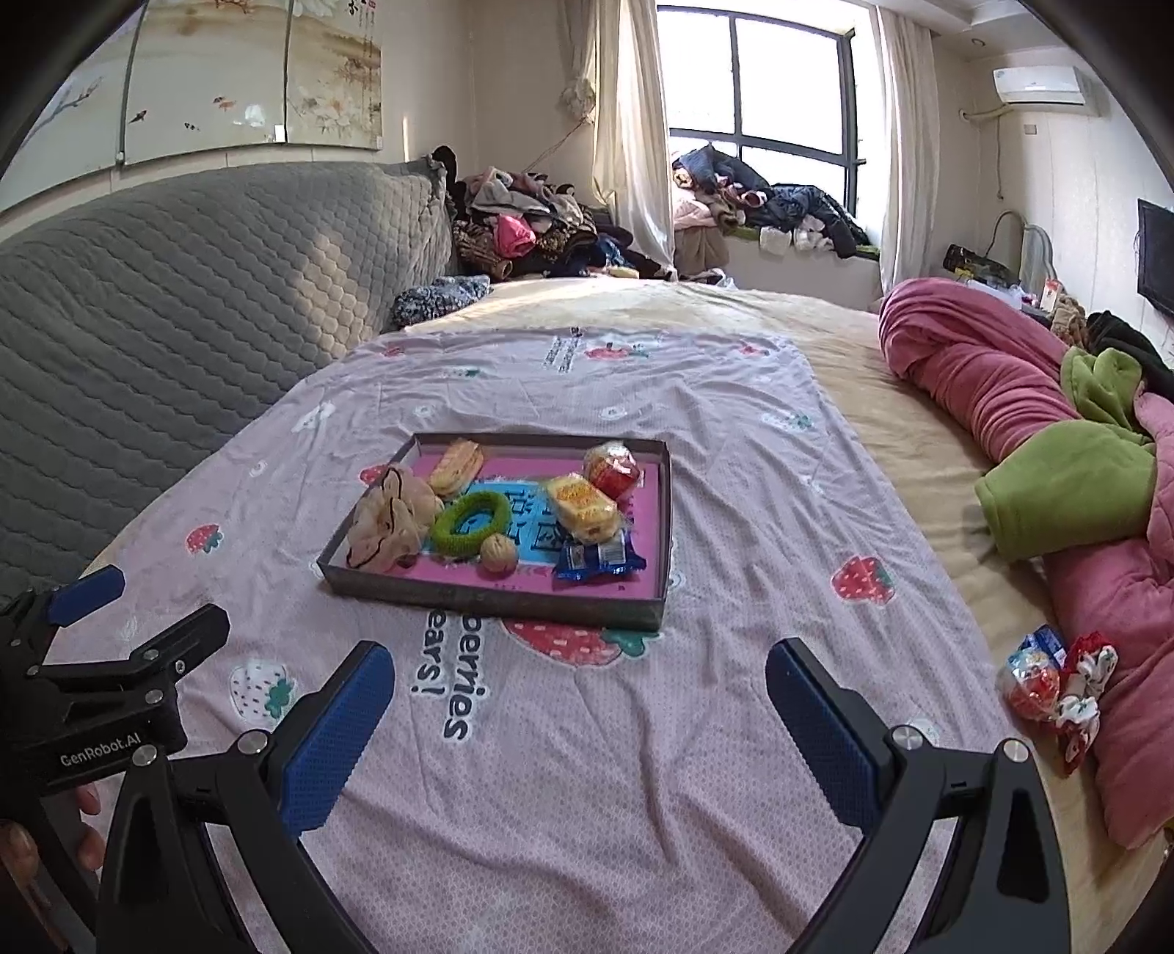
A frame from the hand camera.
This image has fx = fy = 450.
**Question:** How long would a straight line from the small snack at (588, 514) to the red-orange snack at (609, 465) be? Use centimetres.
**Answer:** 8.0 cm

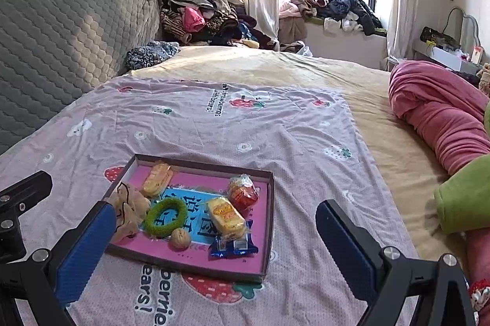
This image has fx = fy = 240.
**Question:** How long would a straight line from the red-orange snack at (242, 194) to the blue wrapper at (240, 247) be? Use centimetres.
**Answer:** 9.5 cm

